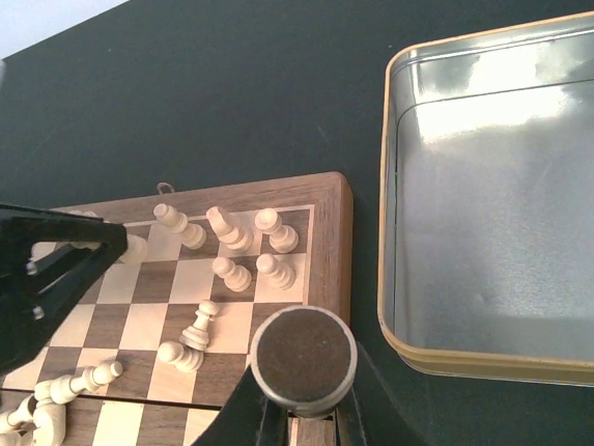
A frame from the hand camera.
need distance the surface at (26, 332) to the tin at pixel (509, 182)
Looks like 26.1 centimeters.
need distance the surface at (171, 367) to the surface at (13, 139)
Looks like 39.2 centimeters.
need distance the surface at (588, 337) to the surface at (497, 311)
Looks like 4.2 centimeters.
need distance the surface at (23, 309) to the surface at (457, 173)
Looks like 24.3 centimeters.
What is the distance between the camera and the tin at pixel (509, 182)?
It's about 24.5 centimeters away.
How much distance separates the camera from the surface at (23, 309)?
Close to 16.0 centimeters.
